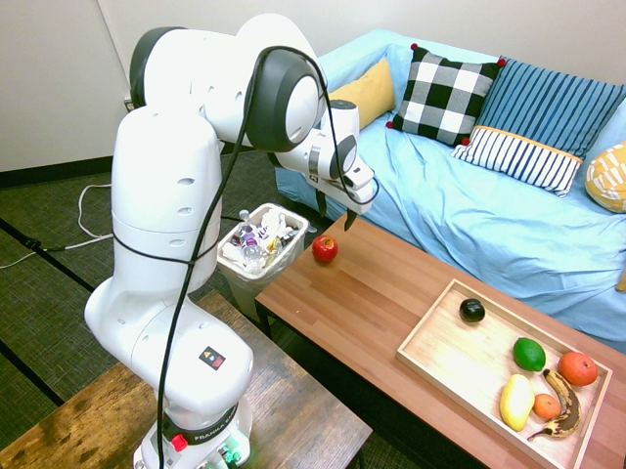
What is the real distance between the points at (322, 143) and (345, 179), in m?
0.14
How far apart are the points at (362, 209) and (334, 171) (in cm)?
17.5
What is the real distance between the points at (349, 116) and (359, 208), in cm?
22.8
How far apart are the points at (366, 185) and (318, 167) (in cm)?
16.8
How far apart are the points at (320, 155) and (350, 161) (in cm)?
8.2
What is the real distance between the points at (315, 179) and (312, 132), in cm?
22.0
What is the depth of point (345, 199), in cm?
96.1
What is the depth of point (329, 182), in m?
0.97
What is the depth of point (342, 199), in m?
0.97
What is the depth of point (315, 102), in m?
0.56
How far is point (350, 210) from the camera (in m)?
0.98
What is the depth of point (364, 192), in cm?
91.0
